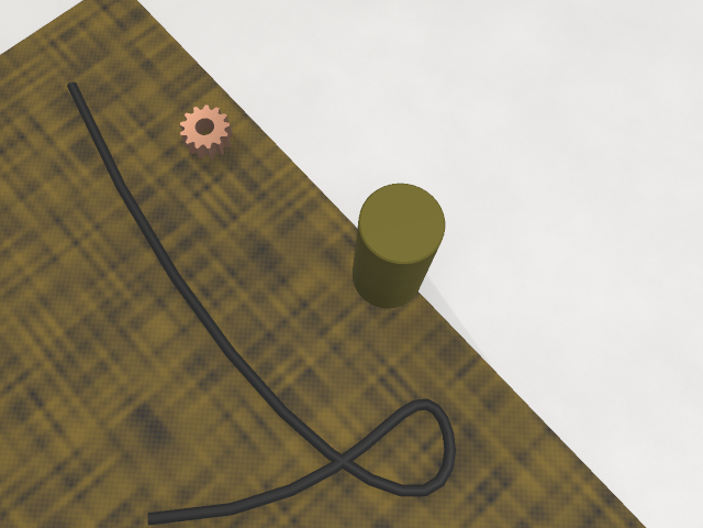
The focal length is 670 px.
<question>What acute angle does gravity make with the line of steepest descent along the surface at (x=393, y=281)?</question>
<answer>0°</answer>
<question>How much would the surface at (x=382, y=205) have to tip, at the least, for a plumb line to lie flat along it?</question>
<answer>90°</answer>
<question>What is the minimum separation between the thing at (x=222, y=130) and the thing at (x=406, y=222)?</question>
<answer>83 mm</answer>
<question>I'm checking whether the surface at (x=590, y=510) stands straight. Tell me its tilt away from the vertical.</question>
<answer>90°</answer>
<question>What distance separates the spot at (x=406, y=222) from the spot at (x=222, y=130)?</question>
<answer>118 mm</answer>
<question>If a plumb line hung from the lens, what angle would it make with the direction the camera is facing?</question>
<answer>19°</answer>
